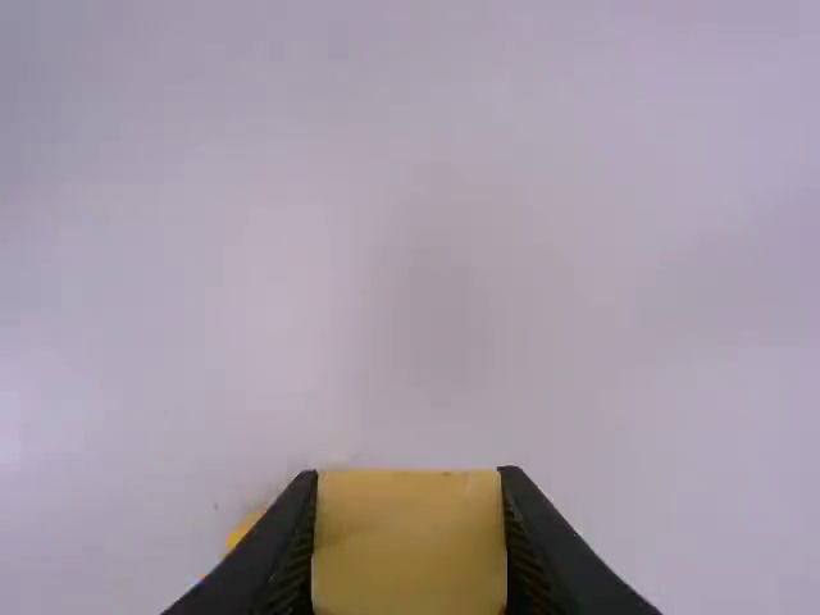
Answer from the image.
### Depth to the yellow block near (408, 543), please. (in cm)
around 8.1 cm

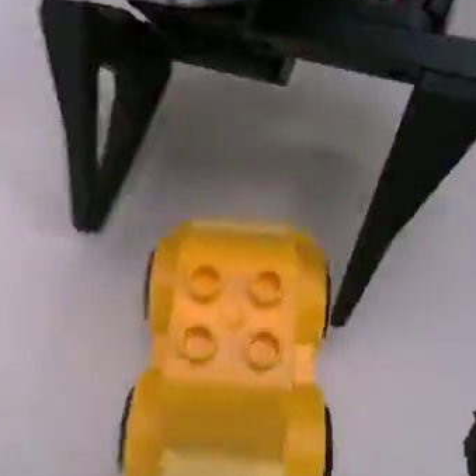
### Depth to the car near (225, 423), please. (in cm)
around 14.0 cm

